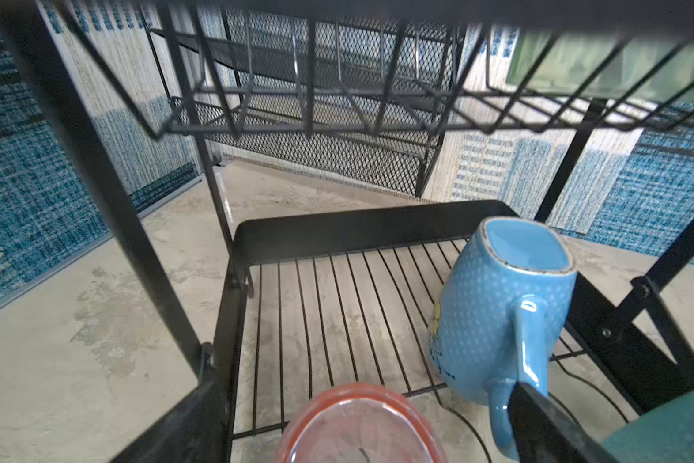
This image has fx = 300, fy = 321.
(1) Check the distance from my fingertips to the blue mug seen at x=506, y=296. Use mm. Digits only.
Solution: 108
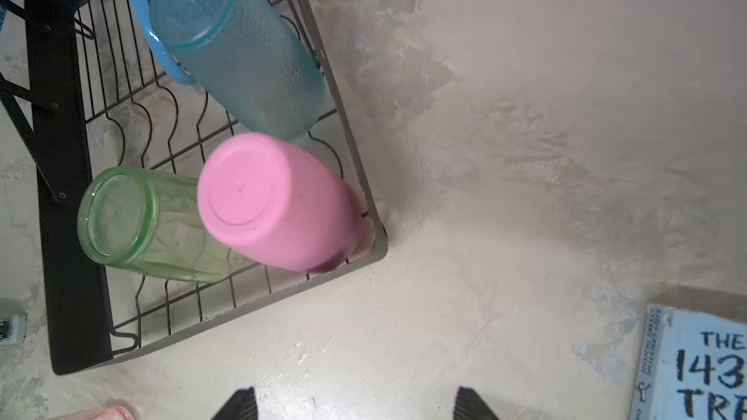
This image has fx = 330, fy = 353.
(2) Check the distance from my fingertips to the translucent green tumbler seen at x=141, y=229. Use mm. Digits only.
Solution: 188
